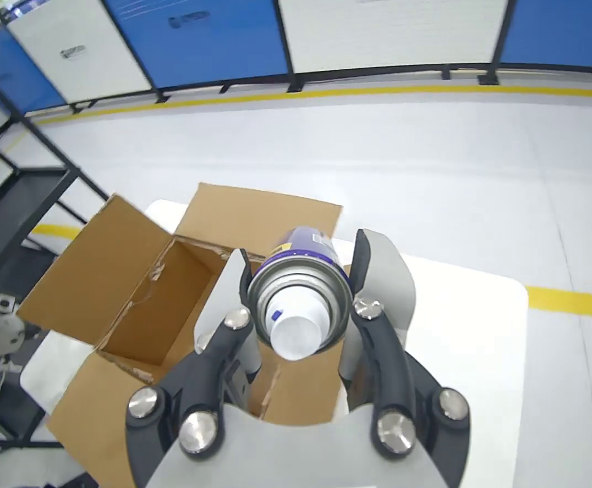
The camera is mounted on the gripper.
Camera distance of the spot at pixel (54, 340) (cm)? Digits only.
61.8
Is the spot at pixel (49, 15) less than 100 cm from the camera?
Nope.
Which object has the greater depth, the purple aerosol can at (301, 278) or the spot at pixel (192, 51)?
spot at pixel (192, 51)
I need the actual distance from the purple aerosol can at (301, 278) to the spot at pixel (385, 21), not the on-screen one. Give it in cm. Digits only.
231.7
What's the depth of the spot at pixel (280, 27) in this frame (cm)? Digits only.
192.6
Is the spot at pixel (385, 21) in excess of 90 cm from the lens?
Yep.
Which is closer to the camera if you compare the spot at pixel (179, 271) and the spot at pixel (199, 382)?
spot at pixel (199, 382)
